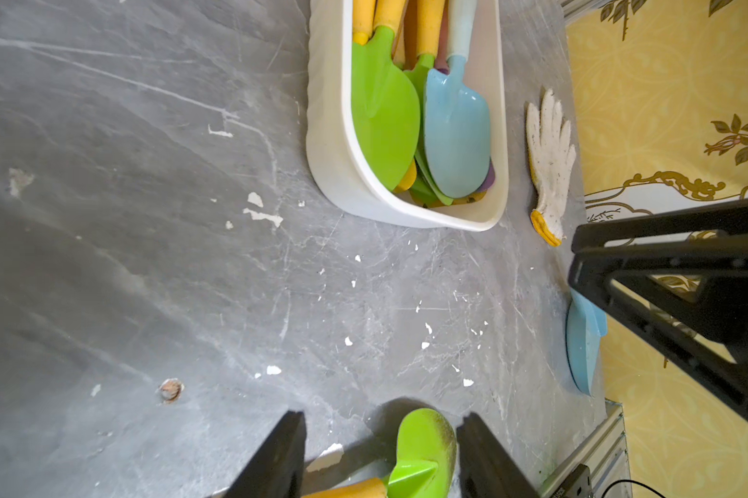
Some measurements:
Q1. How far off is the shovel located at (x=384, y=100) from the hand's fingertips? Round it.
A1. Right now, the shovel located at (x=384, y=100) is 19 centimeters from the gripper tips.

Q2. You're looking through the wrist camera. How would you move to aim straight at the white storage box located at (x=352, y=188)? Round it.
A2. Pointing the fingers straight at the white storage box calls for a shift of 1 centimeter to the left and 3 centimeters up.

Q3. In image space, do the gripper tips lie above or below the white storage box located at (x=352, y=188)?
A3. The gripper tips appear below the white storage box located at (x=352, y=188) in the photo.

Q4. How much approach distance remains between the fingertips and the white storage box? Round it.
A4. In the pointing direction, the distance still to close between the jaws and the white storage box is 12 centimeters.

